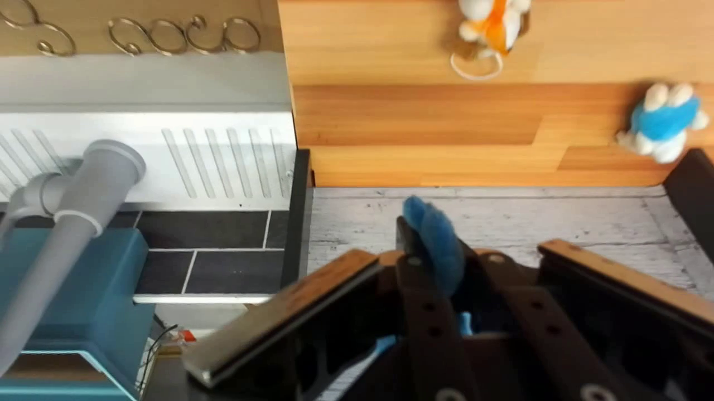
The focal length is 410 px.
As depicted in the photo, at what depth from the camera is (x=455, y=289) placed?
132 mm

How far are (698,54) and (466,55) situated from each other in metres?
0.162

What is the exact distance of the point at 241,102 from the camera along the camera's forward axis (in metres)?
0.345

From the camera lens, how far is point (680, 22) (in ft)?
0.892

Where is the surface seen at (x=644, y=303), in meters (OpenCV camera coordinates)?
(0.068, 0.024, 0.097)

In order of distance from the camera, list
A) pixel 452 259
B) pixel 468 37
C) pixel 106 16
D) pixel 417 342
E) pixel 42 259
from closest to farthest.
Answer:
pixel 417 342
pixel 452 259
pixel 468 37
pixel 42 259
pixel 106 16

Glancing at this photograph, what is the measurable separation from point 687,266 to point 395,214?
245 millimetres

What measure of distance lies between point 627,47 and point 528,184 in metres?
0.142

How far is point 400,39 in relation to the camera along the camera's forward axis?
0.941ft

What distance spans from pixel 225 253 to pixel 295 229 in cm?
10.1

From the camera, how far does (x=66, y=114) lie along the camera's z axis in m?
0.334

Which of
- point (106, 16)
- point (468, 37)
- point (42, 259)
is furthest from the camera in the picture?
point (106, 16)

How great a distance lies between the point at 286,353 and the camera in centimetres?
9.1

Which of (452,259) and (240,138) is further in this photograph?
(240,138)

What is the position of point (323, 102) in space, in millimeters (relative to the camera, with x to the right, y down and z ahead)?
(-27, -79, 327)

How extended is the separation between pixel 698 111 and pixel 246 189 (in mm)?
376

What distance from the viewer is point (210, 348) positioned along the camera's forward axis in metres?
0.084

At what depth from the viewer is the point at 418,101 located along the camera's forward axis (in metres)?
0.326

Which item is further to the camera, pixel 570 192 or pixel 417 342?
pixel 570 192

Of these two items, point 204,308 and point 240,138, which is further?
point 204,308

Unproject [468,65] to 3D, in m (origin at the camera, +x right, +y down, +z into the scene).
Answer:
(0.082, -0.100, 0.301)

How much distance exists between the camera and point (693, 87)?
1.009 feet

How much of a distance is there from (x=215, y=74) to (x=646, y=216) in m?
0.415
